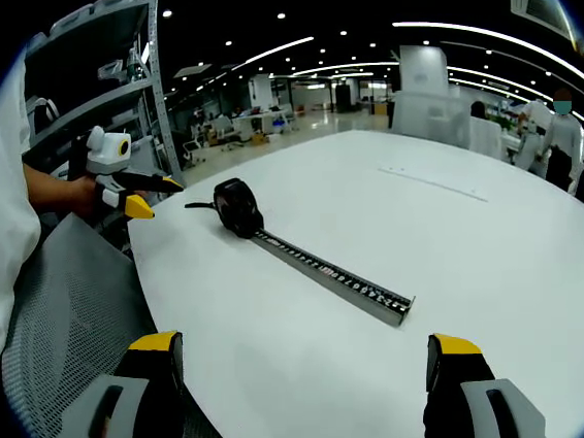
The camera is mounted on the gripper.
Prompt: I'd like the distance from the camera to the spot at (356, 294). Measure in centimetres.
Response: I'd estimate 20.8 centimetres.

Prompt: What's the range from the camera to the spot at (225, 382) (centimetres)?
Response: Approximately 14.6 centimetres.

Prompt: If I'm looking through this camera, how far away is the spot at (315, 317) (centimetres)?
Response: Around 19.6 centimetres.

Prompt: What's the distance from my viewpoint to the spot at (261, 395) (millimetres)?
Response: Depth: 135 millimetres.

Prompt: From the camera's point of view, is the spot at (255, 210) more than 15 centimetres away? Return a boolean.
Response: True

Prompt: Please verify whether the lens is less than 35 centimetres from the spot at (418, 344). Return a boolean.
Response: True

